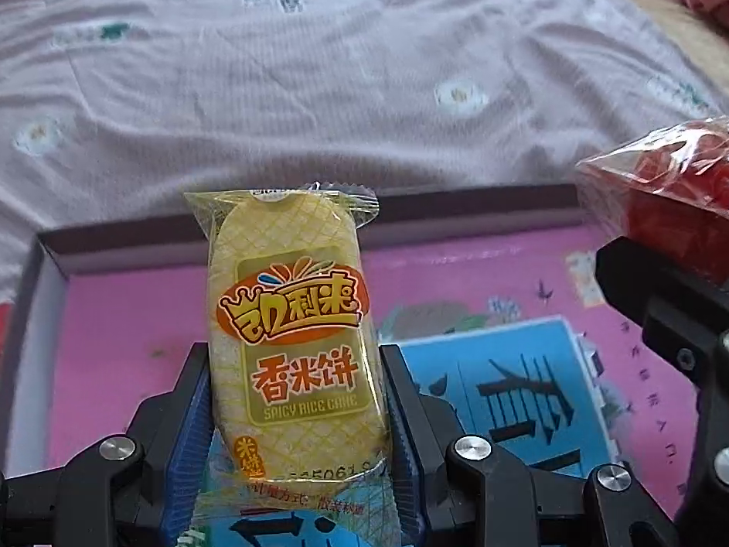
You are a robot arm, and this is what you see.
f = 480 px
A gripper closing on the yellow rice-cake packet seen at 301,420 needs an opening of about 3.9 cm.
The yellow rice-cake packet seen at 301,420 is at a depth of 9.7 cm.
